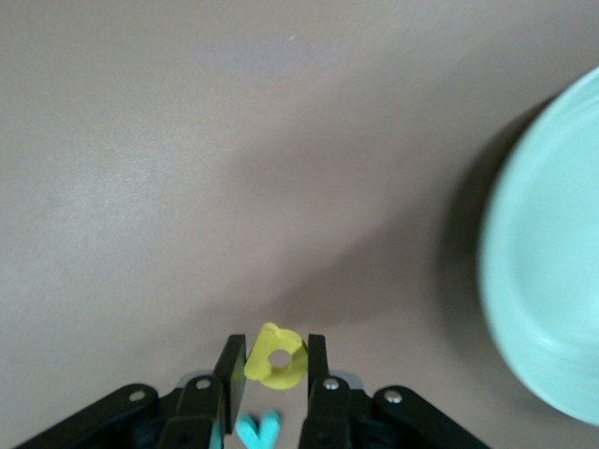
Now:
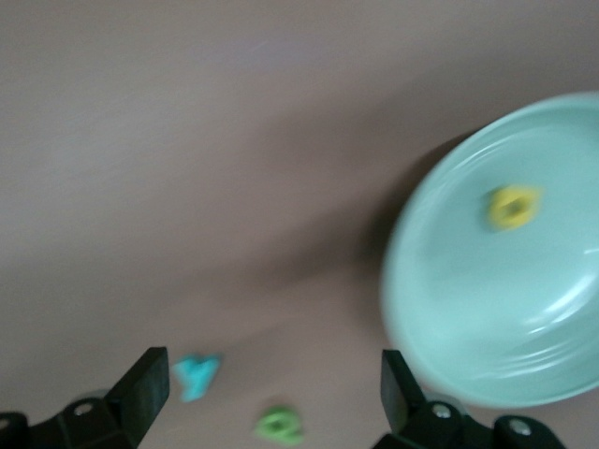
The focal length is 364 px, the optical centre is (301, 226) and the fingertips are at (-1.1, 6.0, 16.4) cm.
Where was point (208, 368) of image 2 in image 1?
[267, 433]
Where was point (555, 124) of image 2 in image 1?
out of view
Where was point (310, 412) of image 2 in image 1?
out of view
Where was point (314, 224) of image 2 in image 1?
[369, 241]
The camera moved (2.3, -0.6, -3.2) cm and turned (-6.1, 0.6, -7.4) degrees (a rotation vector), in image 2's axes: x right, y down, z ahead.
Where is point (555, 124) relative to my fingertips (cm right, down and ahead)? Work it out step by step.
Match in image 1: out of view, so can't triangulate
Depth by eye: about 20.6 cm
Right of the camera: about 14.6 cm
Down from the camera: about -5.8 cm
Offset = (right, down, depth) - fingertips = (14.6, -5.8, 20.6) - (-1.1, 6.0, 16.4) = (15.7, -11.8, 4.2) cm
Between the fingers? no
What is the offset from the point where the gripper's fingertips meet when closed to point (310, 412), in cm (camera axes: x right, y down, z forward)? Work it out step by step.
Match in image 1: out of view, so can't triangulate
Depth by eye: about 26.9 cm
Right of the camera: about 0.6 cm
Down from the camera: about 14.0 cm
Offset = (right, down, depth) - fingertips = (0.6, 14.0, 26.9) - (-1.1, 6.0, 16.4) = (1.7, 8.0, 10.5) cm
Between the fingers? no
